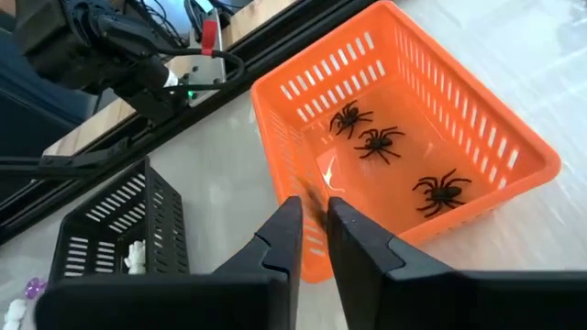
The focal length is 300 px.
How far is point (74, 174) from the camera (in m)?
0.368
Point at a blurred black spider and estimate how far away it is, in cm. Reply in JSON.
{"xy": [312, 198], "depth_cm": 18.3}
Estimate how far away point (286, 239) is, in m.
0.073
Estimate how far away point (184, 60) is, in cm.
38.2
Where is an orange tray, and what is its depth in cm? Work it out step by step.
Position in the image: (477, 119)
Opposite edges: (273, 186), (480, 83)
Span in pixels = √((480 - 273)² + (186 - 83)²) = 231 px
True span ≈ 11.3 cm
Distance from the camera = focal length · true span / span in pixels = 300 · 11.3 / 231 = 14.7 cm
